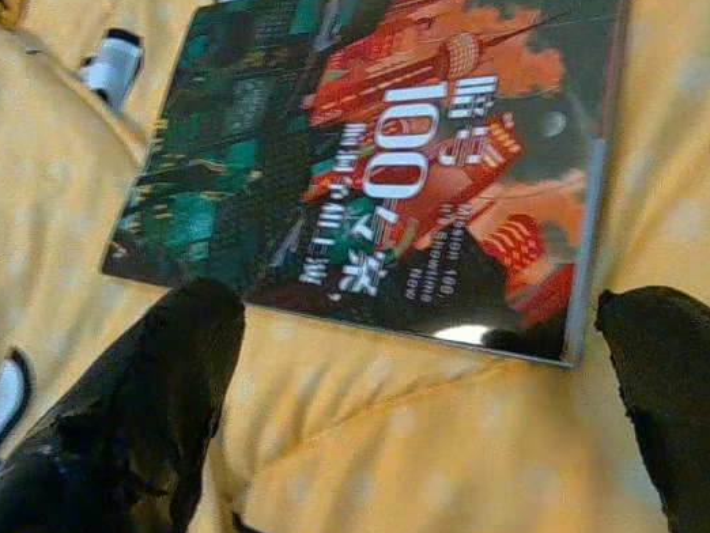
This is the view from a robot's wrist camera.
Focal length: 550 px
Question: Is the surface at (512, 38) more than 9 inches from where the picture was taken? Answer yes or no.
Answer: No

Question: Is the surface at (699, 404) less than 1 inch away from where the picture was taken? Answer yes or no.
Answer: No

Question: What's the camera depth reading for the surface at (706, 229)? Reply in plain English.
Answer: Estimated at 5.0 inches.

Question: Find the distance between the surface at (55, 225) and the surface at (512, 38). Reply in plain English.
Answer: Roughly 8.7 inches.

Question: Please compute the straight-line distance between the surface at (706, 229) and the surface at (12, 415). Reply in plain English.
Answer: Roughly 10.7 inches in a straight line.

